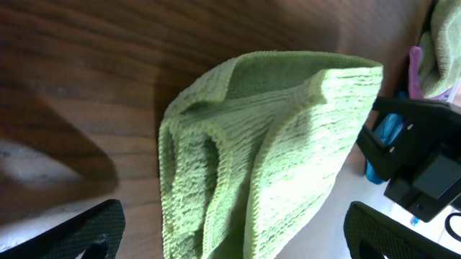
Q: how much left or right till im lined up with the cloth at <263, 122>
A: 1.4 centimetres right
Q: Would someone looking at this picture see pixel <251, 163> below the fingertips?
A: no
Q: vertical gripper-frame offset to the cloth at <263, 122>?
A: 3.1 centimetres up
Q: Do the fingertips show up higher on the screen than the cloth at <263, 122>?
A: no
